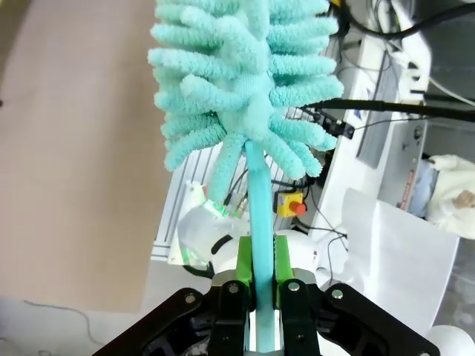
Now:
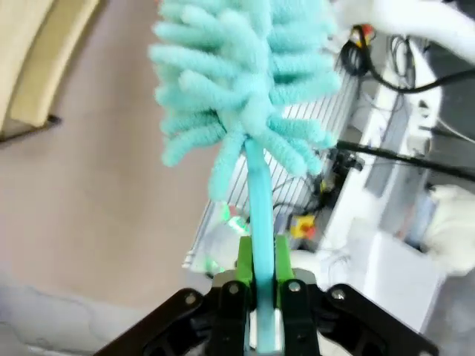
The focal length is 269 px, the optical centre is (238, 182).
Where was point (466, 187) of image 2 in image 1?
[466, 156]
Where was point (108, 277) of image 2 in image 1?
[68, 276]
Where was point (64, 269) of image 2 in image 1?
[20, 271]
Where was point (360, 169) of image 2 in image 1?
[350, 136]
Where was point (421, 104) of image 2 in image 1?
[410, 66]
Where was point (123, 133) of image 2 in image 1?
[64, 108]
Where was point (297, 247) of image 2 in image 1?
[288, 227]
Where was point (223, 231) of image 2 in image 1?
[198, 216]
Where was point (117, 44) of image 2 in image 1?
[55, 14]
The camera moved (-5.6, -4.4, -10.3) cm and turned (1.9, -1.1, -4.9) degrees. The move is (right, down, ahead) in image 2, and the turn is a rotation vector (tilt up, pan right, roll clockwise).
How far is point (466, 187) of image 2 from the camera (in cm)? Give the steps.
Match in image 1: (466, 156)
Lens distortion: too large to triangulate
Depth by eye ≈ 182.3 cm
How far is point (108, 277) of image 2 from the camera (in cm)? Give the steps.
Match in image 1: (68, 276)
Lens distortion: too large to triangulate
Depth by eye ≈ 57.6 cm
